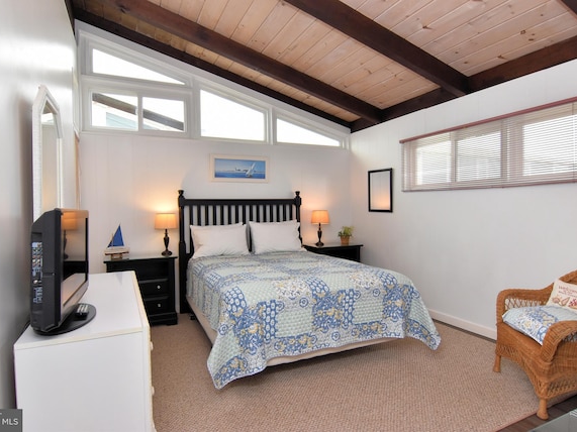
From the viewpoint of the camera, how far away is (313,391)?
2.44m

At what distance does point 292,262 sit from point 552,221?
221 centimetres

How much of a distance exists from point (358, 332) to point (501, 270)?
5.17 ft

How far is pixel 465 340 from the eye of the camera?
11.0ft

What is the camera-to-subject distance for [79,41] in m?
3.84

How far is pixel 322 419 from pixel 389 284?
1.19m

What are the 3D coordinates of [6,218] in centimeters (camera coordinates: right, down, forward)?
(-105, 1, 130)

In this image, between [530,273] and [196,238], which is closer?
[530,273]

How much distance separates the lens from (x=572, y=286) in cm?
250

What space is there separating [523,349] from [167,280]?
10.5 ft

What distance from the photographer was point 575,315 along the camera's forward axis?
7.63 ft

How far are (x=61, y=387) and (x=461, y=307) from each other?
11.7 feet

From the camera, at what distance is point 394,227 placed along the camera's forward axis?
4.53m

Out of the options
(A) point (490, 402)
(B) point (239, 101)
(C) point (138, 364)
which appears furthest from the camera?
(B) point (239, 101)

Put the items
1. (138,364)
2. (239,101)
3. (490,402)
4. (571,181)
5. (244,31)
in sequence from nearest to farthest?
(138,364) → (490,402) → (571,181) → (244,31) → (239,101)

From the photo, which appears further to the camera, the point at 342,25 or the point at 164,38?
the point at 164,38

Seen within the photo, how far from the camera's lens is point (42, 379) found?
1.30 metres

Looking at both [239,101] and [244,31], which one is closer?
[244,31]

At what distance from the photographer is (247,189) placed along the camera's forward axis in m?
4.66

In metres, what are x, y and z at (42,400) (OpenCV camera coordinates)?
(-0.91, 0.69, 1.30)

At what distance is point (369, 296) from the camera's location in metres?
2.81

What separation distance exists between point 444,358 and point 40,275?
2897mm

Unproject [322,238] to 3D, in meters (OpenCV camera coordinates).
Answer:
(0.48, 0.32, 5.14)
